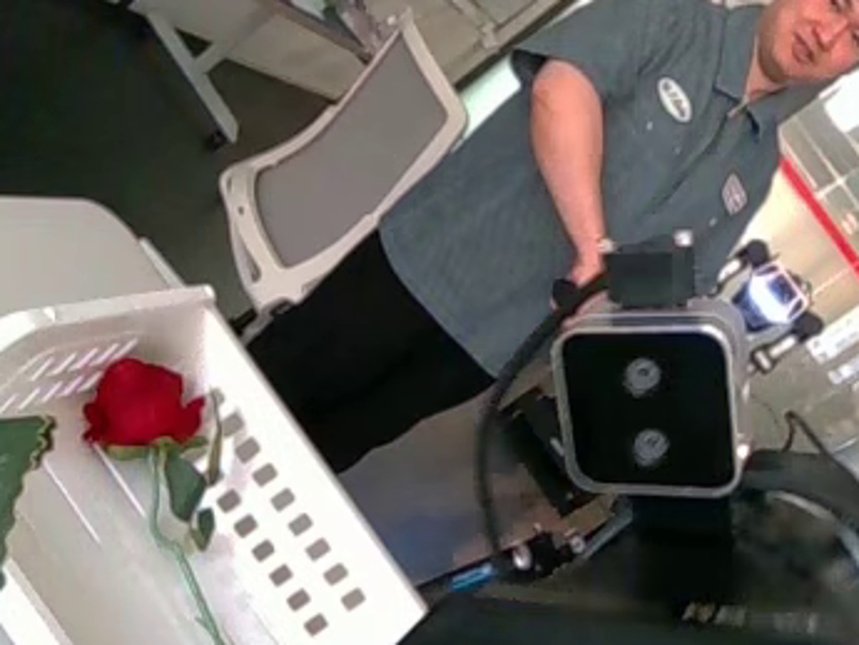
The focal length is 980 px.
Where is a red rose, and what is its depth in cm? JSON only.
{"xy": [128, 399], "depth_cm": 73.2}
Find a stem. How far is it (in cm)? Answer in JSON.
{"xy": [207, 621], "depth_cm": 72.7}
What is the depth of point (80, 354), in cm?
68.8
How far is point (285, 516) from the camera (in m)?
0.806
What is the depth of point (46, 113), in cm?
253.6
